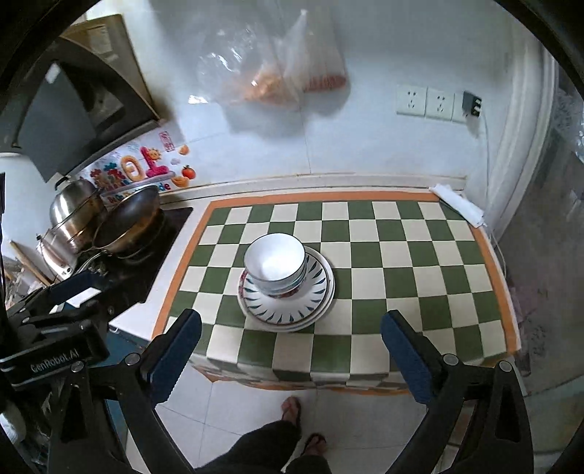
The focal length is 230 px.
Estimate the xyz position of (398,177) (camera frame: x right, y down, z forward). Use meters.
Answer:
(0.346, -0.226, 0.649)

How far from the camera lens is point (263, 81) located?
0.389m

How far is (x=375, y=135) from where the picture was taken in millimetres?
566

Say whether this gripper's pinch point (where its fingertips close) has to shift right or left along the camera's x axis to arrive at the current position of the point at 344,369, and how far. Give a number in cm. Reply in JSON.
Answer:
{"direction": "right", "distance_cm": 9.9}

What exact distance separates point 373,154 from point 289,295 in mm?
487

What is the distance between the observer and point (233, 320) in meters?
0.484

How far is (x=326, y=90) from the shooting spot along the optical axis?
1.459ft

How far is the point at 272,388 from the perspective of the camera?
27.50 inches

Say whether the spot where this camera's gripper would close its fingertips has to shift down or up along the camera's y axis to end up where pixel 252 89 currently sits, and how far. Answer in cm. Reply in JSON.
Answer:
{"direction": "up", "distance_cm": 38.3}

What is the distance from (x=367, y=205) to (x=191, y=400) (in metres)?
1.377

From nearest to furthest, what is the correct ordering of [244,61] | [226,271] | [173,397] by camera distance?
1. [244,61]
2. [226,271]
3. [173,397]

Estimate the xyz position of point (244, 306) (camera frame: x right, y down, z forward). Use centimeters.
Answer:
(-9.9, 12.5, 45.9)

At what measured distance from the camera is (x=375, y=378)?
37.8cm

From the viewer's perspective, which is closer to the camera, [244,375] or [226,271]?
[244,375]

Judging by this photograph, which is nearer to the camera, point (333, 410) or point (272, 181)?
point (272, 181)

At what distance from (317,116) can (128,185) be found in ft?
2.895

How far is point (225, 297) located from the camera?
0.527 m

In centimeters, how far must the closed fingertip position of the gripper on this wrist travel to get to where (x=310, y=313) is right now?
31.2

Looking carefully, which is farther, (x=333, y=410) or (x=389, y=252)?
(x=333, y=410)

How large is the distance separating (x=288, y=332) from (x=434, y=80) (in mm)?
729

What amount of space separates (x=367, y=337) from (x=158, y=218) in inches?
27.82

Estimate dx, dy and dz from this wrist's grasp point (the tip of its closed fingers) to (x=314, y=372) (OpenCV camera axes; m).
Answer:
(0.044, 0.204, 0.255)

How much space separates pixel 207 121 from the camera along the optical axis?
594mm

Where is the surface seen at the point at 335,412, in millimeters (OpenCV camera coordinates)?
(224, 826, 894)

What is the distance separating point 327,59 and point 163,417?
1.841 metres

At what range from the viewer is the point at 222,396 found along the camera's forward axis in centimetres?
103.1

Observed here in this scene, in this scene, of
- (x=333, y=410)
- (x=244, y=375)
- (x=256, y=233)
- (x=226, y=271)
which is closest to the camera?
(x=244, y=375)
